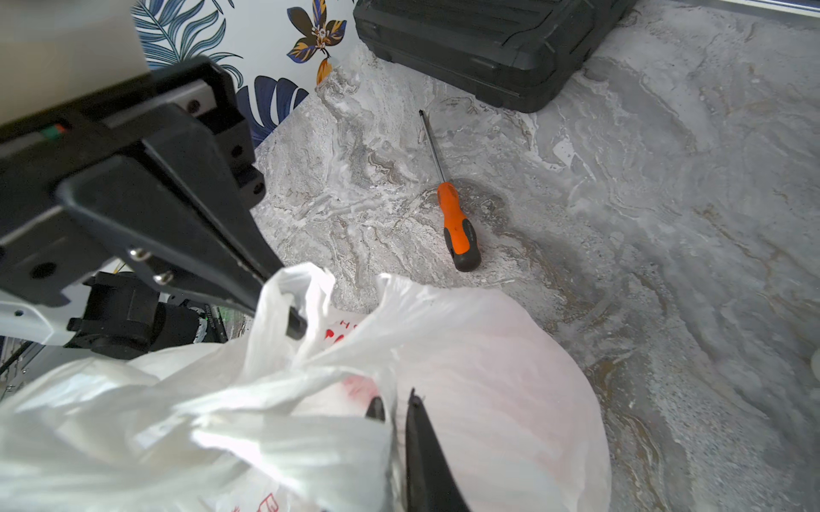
Along the direction of approach, how far does the screwdriver at (459,233) lie ahead of the tips, in inches? Digits only. -> 9
For the next grasp on the screwdriver at (459,233), shift left or shift right? -> right
